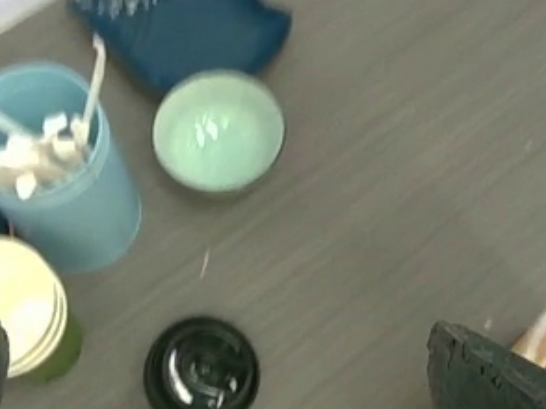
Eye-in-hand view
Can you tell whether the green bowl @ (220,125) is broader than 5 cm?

yes

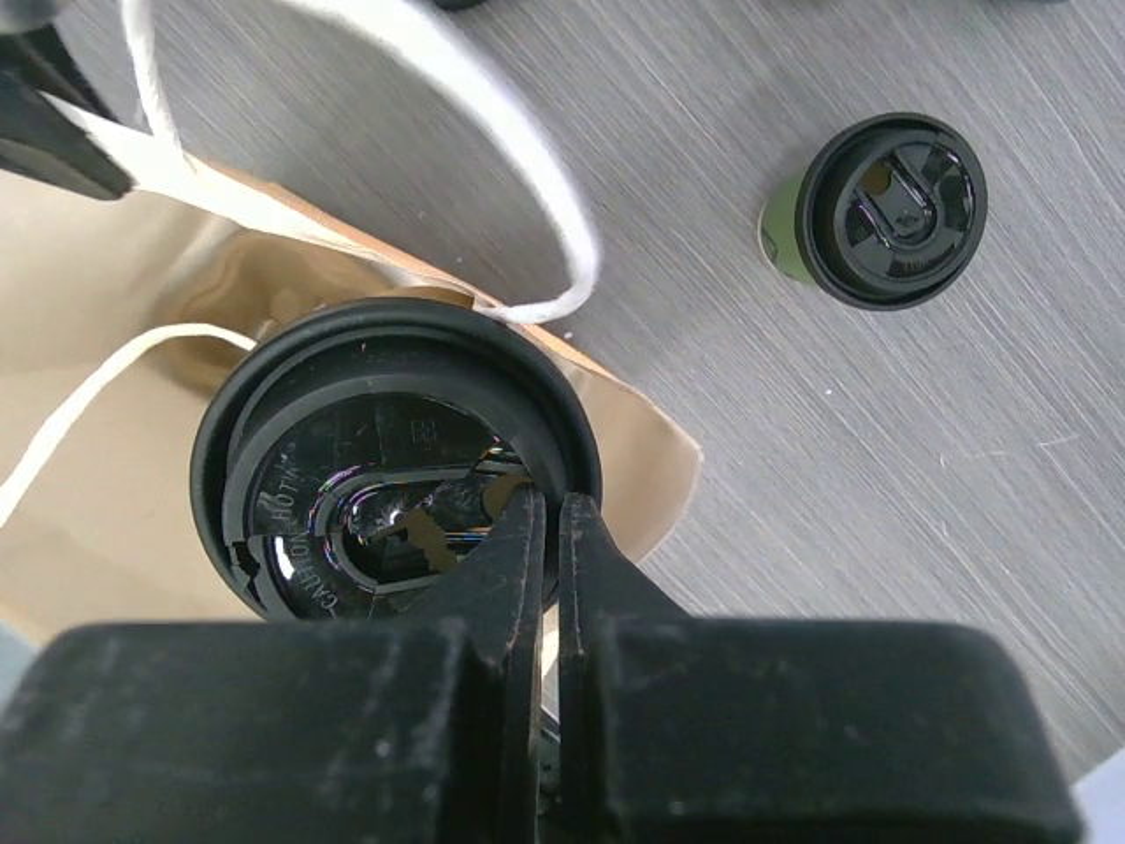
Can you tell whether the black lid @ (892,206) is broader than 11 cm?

no

